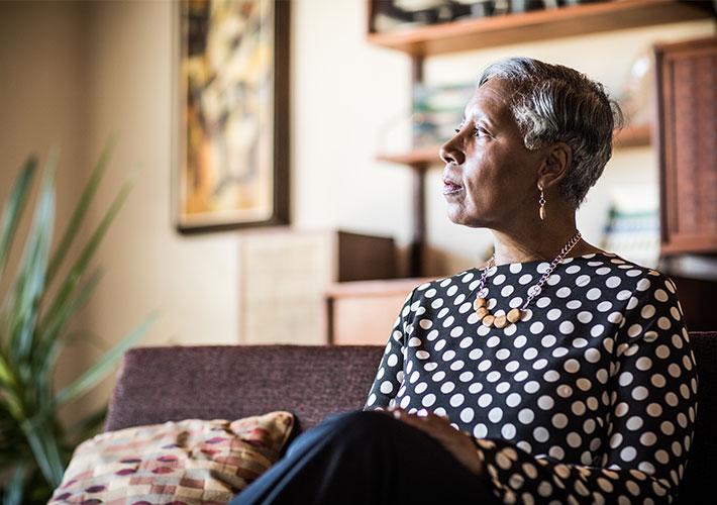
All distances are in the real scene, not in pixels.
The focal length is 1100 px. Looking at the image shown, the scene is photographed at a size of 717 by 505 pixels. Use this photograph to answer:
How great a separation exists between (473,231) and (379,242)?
0.33m

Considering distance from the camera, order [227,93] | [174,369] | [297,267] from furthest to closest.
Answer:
[227,93] > [297,267] > [174,369]

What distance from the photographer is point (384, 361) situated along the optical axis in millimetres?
1784

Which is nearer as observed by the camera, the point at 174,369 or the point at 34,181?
the point at 174,369

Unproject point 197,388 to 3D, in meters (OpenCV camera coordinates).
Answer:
(-0.31, 0.26, 2.08)

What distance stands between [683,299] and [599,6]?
0.96 metres

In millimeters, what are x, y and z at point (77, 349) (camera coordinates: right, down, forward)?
(-1210, 419, 4719)

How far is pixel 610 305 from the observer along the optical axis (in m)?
1.53

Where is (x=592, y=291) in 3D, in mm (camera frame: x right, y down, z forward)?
(335, 56, 1571)

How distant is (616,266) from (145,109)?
3.38 meters

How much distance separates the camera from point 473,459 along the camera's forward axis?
1.24 m

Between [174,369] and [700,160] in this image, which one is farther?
[700,160]

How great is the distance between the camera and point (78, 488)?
6.15 feet

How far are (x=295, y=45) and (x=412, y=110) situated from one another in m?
0.67

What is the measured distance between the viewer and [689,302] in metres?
3.08

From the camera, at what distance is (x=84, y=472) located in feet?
6.25

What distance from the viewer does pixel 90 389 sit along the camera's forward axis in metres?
4.64

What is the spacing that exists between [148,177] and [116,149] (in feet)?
0.73

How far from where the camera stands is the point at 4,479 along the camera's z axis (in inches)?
167

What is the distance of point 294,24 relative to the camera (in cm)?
430

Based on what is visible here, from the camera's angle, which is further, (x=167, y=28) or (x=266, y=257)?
(x=167, y=28)

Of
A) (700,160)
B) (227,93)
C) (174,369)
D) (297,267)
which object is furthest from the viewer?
(227,93)

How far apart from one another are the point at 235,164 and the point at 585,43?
4.73 ft
